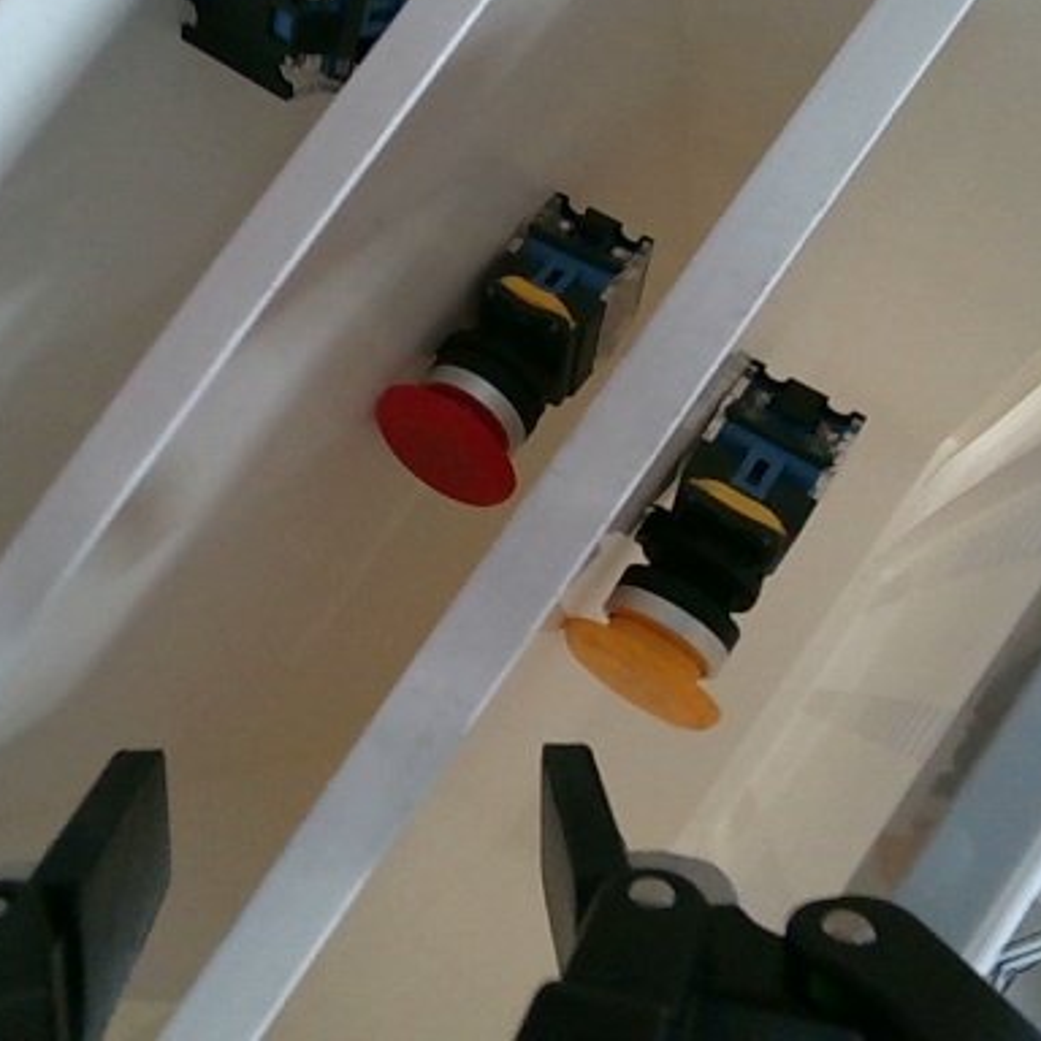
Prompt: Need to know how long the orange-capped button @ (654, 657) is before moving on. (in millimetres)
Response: ~38 mm

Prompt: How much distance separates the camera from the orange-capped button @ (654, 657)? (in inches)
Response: ~9.1 in

